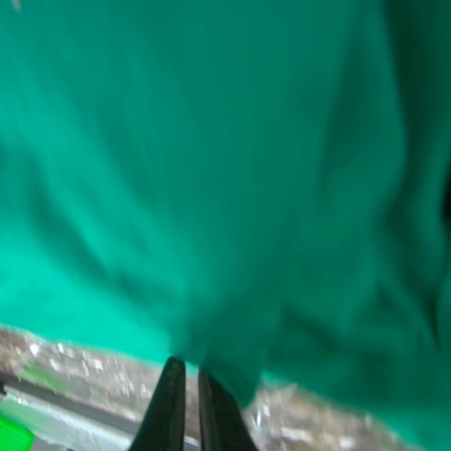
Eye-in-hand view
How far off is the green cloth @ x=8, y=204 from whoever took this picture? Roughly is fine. 3 inches, roughly.
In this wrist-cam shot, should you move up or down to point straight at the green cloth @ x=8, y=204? It has to go up to point at the green cloth @ x=8, y=204.
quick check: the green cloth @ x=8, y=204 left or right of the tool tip Left, no doubt.
